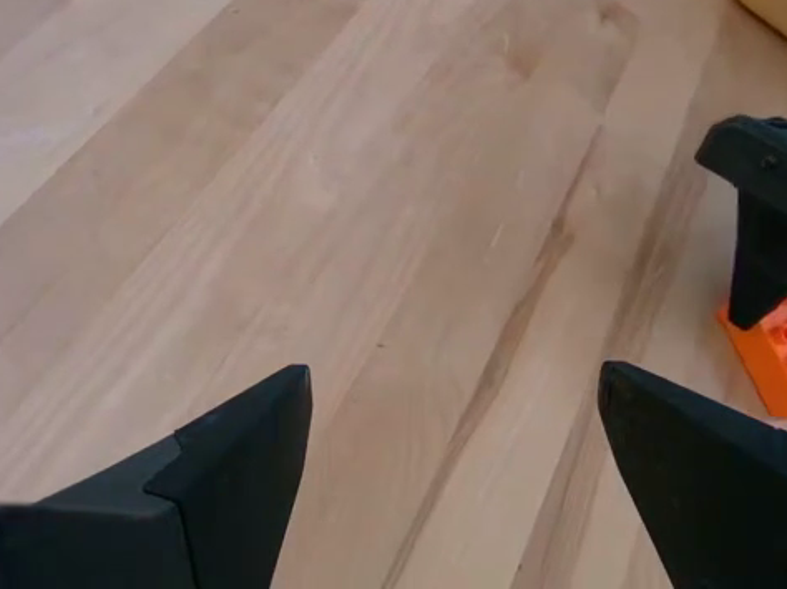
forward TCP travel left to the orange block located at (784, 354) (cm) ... 14.1
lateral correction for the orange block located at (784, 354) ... right
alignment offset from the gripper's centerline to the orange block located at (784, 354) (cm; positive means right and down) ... [17.6, 6.1]
